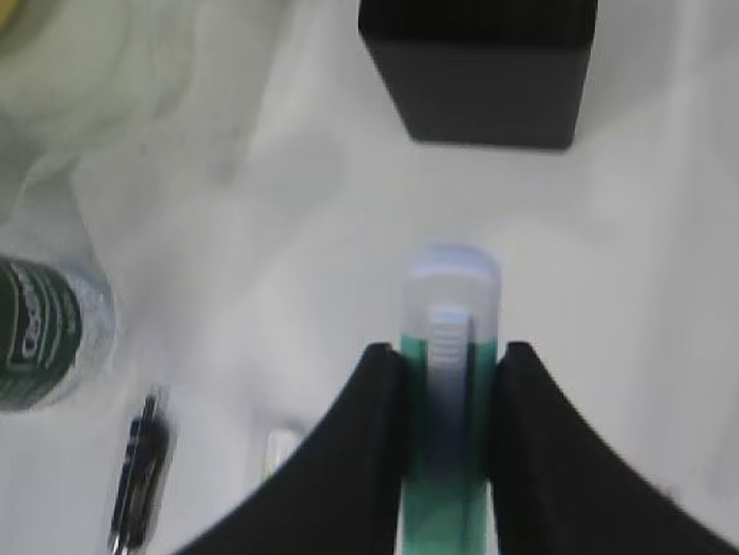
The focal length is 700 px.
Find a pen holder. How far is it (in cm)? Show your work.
Position in the image: (484, 32)
Opposite edges: (358, 11), (593, 27)
Span in the image = √((593 − 358)² + (27 − 11)²) = 236 px
Physical span ≈ 7.4 cm
Distance from the camera = focal length × physical span ÷ span in the image = 700 × 7.4 ÷ 236 = 21.9 cm
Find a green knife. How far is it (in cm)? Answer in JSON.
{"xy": [452, 294], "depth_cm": 10.5}
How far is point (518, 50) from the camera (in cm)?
21.7
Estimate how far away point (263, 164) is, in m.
0.329
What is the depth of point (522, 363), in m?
0.105
